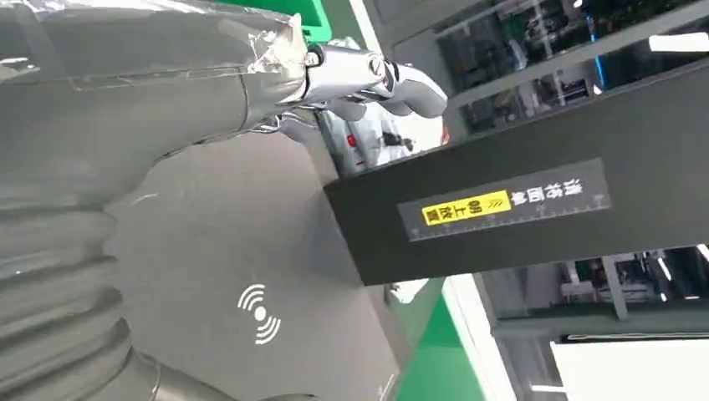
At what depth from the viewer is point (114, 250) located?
0.746 feet

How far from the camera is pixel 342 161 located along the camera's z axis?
462 mm

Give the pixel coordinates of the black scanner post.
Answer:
(518, 200)

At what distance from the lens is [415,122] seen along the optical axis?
53.1cm
